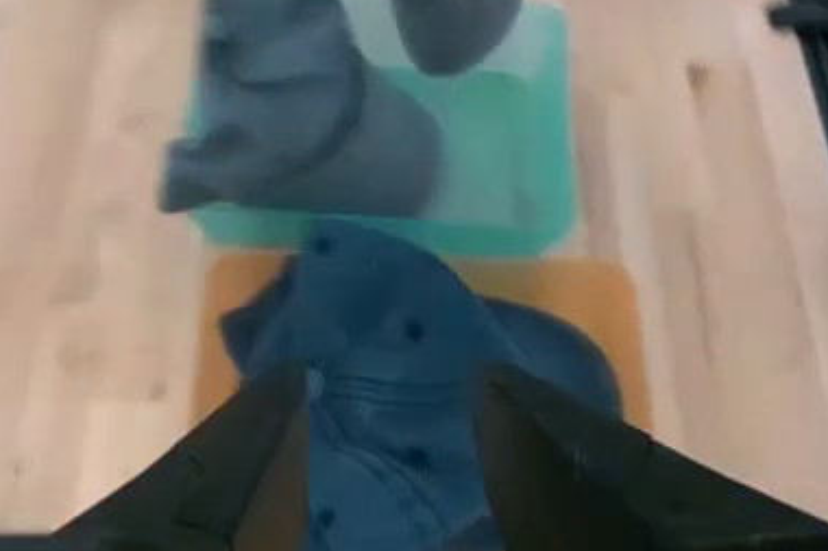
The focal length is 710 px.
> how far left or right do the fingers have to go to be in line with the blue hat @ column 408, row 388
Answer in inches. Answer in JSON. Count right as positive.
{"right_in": 1.4}
